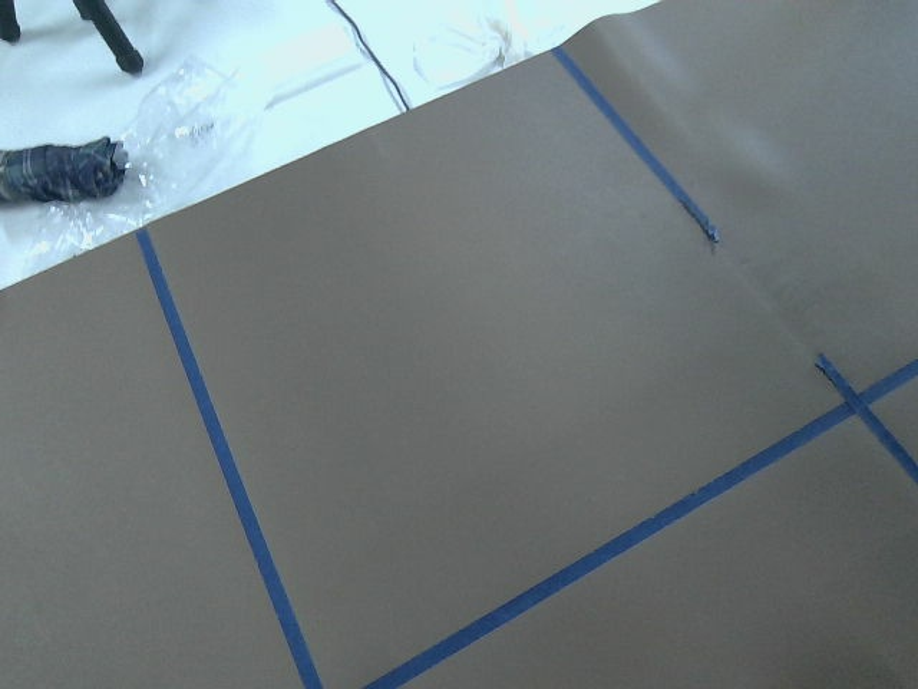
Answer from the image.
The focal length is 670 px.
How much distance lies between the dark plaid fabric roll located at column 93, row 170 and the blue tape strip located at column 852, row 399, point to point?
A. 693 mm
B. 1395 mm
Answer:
A.
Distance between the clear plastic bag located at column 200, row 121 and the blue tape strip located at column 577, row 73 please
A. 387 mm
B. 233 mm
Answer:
A.
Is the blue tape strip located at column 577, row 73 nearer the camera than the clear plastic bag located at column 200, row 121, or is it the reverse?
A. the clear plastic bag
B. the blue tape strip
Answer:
B.
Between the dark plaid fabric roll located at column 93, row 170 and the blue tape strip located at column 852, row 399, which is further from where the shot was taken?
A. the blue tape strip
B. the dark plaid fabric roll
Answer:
B.
